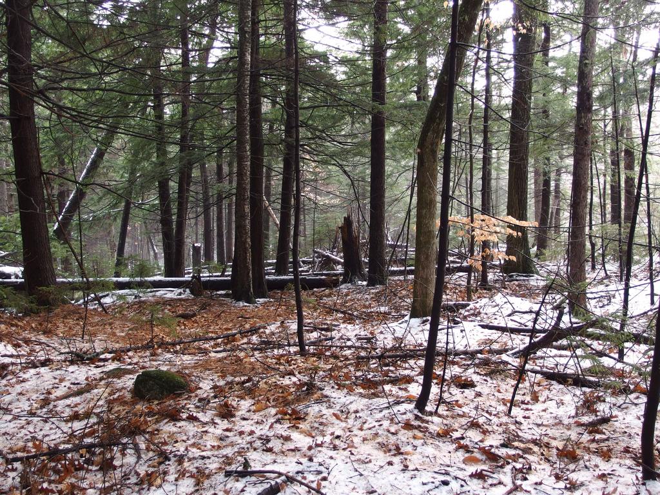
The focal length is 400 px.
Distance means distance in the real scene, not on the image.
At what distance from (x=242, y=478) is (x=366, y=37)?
11.1 metres

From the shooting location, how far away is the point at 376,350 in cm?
556

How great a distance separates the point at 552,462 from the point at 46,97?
5.96 m

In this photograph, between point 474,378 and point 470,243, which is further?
point 470,243

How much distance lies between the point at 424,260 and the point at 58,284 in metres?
8.06

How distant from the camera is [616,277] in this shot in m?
9.88

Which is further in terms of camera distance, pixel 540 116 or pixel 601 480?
pixel 540 116

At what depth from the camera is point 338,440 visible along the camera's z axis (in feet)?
11.3

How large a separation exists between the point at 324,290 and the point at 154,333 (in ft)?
17.1

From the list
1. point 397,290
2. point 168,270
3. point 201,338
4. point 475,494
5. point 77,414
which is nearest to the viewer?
point 475,494

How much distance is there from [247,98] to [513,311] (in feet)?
23.4

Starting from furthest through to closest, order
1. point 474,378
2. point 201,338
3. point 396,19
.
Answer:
point 396,19 > point 201,338 > point 474,378

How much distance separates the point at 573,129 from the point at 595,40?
5.37 m

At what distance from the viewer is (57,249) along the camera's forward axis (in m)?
12.7

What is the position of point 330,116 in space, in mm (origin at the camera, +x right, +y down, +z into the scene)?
(28, -3769, 11609)

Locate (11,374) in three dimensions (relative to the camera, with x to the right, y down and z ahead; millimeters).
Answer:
(-3910, 1565, 4941)

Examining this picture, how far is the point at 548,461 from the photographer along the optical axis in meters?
3.06

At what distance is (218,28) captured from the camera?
755 centimetres

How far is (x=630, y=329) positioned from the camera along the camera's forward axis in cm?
564

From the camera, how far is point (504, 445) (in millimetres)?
3244

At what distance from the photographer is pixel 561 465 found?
3.00m

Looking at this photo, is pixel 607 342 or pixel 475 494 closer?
pixel 475 494

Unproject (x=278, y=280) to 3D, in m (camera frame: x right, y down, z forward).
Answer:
(-1.51, 0.95, 11.67)
